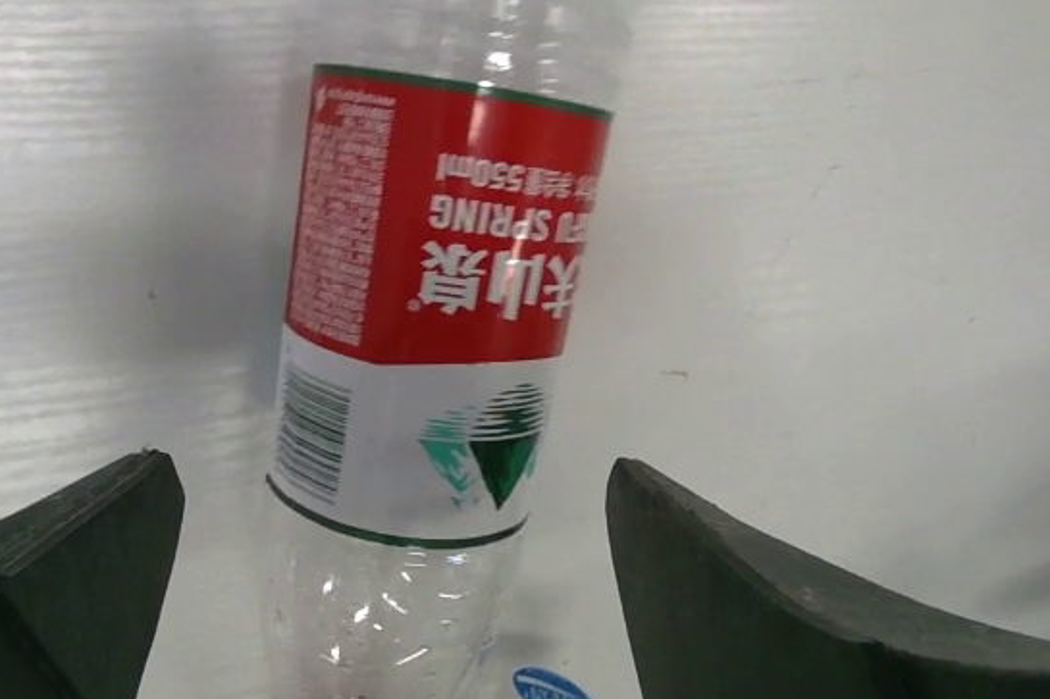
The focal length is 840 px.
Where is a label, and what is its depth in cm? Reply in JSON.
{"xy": [453, 166], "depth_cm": 15.3}
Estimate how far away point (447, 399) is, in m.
0.168
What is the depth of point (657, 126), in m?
0.223
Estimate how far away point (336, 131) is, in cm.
16.0
